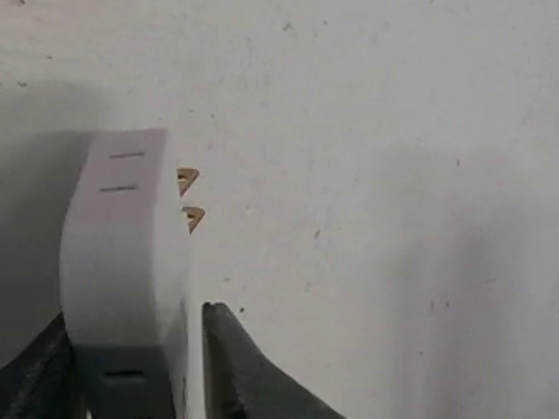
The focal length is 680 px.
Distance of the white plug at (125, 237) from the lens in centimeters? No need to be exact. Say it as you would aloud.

eleven centimetres

